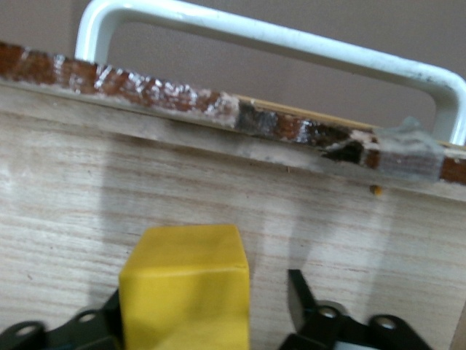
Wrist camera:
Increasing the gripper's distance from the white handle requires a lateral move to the right.
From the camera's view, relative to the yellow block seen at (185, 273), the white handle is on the left.
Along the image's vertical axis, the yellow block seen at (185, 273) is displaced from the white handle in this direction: down.
